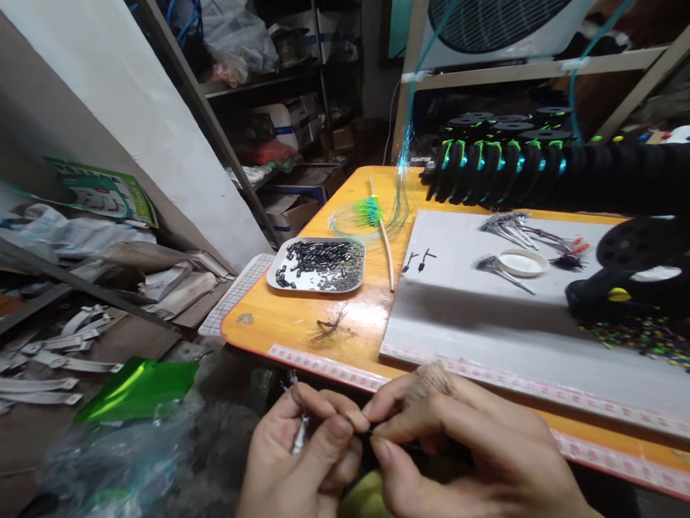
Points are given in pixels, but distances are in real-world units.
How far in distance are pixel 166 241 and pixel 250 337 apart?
2.620 ft

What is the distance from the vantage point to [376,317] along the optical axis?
0.281 m

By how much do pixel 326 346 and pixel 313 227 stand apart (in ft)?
0.887

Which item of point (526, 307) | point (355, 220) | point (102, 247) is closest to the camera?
point (526, 307)

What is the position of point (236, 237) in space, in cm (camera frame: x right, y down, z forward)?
(-43.4, -11.5, 88.0)

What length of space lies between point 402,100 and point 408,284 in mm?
578

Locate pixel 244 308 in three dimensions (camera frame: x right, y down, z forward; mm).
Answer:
(-134, 86, 295)

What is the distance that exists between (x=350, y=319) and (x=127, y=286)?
835 mm

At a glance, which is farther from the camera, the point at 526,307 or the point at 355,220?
the point at 355,220

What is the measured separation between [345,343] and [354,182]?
1.616ft

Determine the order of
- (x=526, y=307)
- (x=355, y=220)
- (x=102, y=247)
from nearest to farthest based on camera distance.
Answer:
(x=526, y=307)
(x=355, y=220)
(x=102, y=247)

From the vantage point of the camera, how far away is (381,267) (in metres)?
0.347

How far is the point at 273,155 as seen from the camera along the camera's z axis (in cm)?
103.7

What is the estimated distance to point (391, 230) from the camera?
417 mm

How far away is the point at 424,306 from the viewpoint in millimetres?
272

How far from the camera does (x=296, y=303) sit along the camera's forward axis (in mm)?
297

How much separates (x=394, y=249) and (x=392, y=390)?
0.838ft

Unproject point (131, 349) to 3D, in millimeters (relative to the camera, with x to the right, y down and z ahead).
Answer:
(-624, 351, 623)

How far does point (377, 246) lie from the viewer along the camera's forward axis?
38.7 cm

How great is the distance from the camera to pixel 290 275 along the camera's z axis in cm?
33.3

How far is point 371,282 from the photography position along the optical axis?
32.6cm

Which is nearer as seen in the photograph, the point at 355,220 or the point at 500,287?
the point at 500,287
